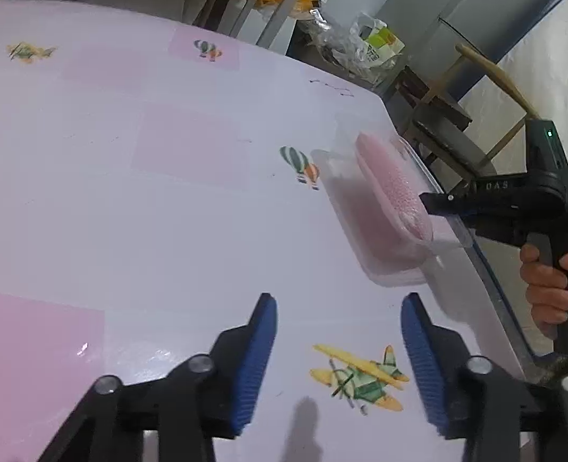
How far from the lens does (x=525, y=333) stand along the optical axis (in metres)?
1.145

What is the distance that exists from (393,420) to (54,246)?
21.5 cm

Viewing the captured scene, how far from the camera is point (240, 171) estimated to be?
0.251 metres

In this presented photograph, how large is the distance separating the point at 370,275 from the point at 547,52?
182.0cm

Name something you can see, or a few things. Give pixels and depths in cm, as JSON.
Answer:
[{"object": "pink table", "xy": [68, 196], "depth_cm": 16.6}]

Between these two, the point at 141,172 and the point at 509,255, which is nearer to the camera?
the point at 141,172

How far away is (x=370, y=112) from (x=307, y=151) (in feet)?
0.680

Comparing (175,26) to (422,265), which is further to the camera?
(175,26)

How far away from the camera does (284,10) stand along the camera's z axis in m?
0.655

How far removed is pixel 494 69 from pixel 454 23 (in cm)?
65.0

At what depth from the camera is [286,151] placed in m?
0.298

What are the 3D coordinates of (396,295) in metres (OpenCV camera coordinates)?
(0.086, 0.050, 0.238)

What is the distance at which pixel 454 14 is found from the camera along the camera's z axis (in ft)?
4.070

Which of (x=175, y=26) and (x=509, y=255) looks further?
(x=509, y=255)

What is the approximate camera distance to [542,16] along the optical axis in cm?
109.9

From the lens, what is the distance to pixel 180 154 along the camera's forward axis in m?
0.233

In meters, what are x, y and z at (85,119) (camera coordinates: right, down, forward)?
(-0.156, -0.082, 0.208)

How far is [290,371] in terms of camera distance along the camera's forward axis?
0.164 meters
